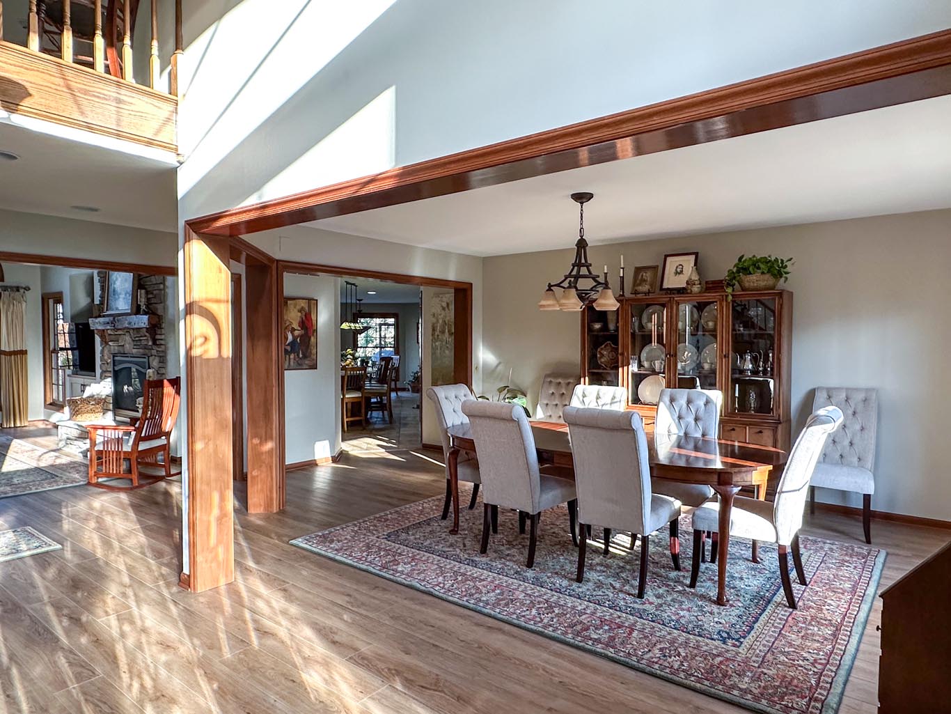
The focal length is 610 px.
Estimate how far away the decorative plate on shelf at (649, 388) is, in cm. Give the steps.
Edge pixels: (651, 374), (651, 405)
Actual size ≈ 28.5 cm
Size in the image = 405 - 374 = 31 px
Distance = focal length · actual size / size in the image = 610 · 28.5 / 31 = 560.8 cm
